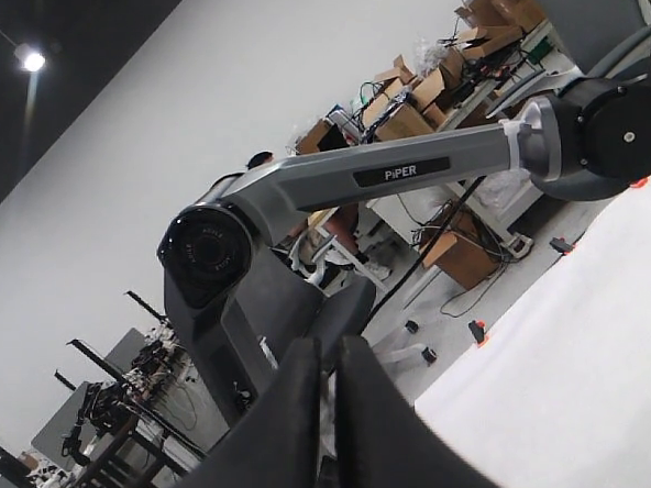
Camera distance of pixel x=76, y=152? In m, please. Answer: 3.752 meters
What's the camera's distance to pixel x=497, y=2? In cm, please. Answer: 205.0 centimeters
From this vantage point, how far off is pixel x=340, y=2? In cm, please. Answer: 348.5 centimeters
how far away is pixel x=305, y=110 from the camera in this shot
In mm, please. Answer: 3541 millimeters
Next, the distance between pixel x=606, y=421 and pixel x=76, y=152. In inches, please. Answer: 153.8 inches
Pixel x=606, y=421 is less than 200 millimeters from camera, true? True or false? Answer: false
